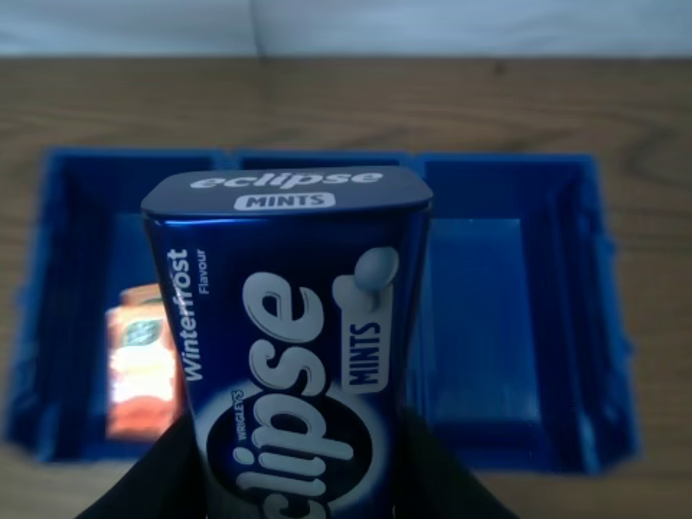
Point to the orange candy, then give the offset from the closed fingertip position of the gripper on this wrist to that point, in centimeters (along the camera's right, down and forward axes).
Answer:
[137,371], offset (-10.4, 2.8, 14.4)

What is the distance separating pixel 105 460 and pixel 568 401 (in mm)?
257

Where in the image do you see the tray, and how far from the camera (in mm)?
(515, 172), 273 mm

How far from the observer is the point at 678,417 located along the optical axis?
31.1 cm

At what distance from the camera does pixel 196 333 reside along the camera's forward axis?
62mm

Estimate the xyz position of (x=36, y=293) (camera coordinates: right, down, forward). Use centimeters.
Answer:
(-14.9, 1.6, 21.6)

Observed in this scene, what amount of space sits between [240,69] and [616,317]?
0.983 feet

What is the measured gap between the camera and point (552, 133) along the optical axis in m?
0.362

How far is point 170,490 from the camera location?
0.058 metres

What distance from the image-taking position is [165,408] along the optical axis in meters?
0.239

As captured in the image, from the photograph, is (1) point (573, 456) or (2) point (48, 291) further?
(1) point (573, 456)

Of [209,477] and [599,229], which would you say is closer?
[209,477]

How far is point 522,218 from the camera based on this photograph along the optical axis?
0.332 meters

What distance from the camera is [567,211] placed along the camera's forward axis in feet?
0.905

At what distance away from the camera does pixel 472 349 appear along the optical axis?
1.010 ft

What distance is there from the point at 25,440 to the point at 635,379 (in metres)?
0.351

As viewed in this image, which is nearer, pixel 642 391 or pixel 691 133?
pixel 642 391

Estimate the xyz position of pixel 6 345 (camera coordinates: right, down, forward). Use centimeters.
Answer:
(-22.0, 5.6, 28.8)

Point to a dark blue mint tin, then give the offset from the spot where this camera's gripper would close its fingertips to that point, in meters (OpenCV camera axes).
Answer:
[283, 260], offset (-0.001, -0.031, -0.040)

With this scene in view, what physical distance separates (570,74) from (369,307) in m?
0.388
